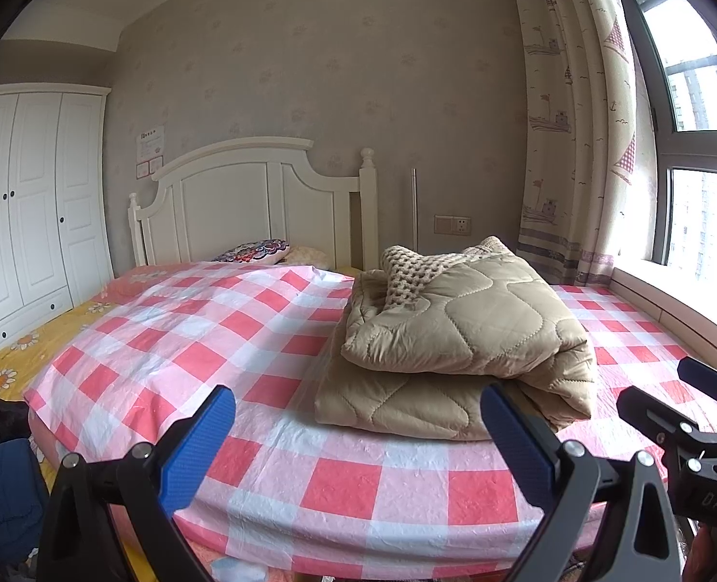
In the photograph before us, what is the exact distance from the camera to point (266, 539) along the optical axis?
0.560 feet

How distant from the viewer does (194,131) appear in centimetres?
139.3

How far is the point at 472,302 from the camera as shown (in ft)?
0.82

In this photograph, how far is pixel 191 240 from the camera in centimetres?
156.5

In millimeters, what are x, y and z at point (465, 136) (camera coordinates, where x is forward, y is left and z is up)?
(1225, -509, 740)

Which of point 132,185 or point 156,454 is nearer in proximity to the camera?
point 156,454

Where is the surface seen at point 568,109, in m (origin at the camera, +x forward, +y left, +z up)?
(0.791, -0.818, 0.724)

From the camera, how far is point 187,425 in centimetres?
7.6

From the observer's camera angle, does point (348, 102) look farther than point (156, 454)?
Yes

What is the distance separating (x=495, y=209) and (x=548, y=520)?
4.897 ft

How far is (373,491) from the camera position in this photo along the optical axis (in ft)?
0.67

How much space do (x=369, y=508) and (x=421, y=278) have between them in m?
0.23

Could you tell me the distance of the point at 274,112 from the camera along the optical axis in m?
1.31

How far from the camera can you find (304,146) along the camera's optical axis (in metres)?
1.34

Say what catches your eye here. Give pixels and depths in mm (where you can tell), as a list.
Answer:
- patterned curtain (572, 131)
- grey-beige papered wall (335, 69): 1199 mm
- white headboard (258, 199): 1435 mm
- large window (702, 146)
- white three-door wardrobe (31, 204)
- wall socket (452, 224): 1376 mm

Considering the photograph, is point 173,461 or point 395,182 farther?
point 395,182

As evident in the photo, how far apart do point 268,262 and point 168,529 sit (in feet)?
3.94

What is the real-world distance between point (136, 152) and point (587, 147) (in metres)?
2.45
